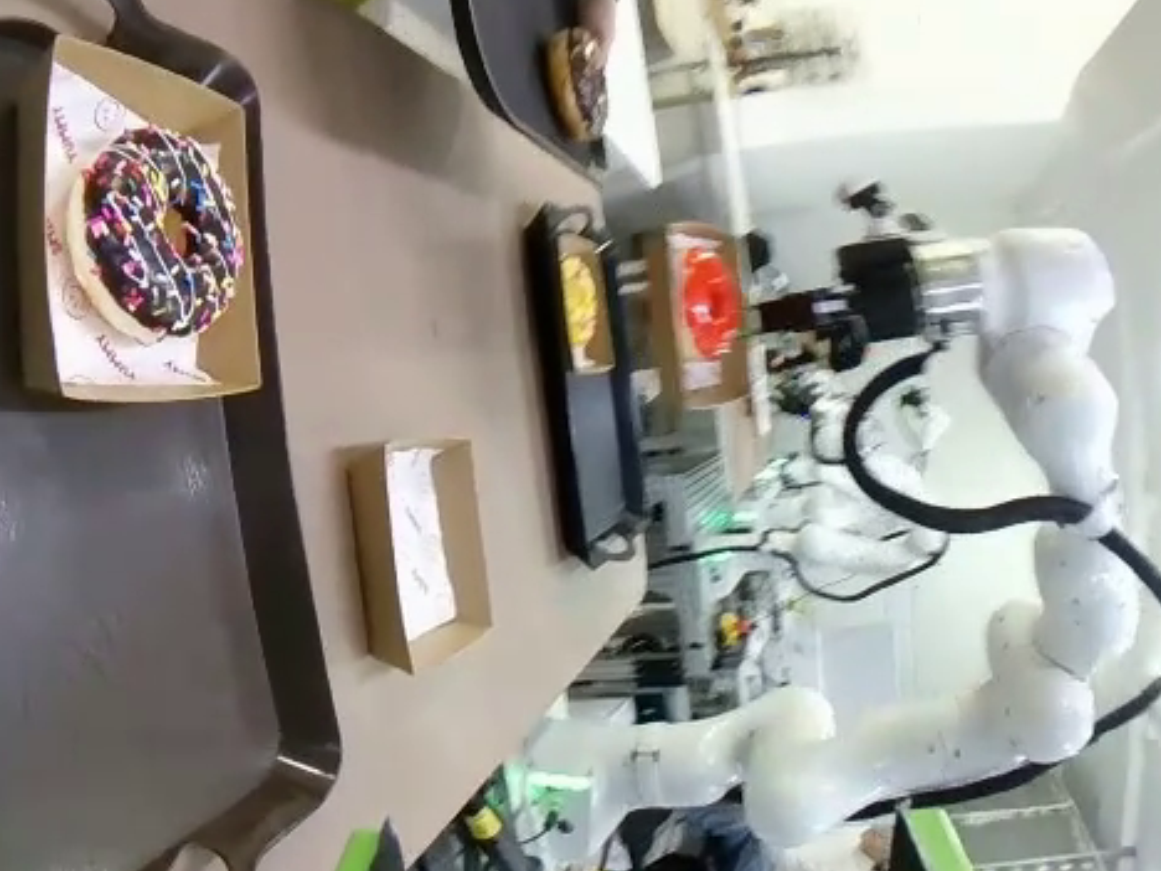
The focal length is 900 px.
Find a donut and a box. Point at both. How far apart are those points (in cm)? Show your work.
Donut: pixel (155, 289), depth ~ 31.0 cm
Box: pixel (375, 504), depth ~ 52.3 cm
Gap in the image plane ~ 8.4 cm
Depth gap = 52.3 - 31.0 = 21.3 cm
Distance = sqrt(gap in the image plane**2 + depth gap**2) = sqrt(8.4**2 + 21.3**2) = 22.9 cm
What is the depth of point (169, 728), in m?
0.357
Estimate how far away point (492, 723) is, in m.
0.707
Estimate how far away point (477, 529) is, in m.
0.645
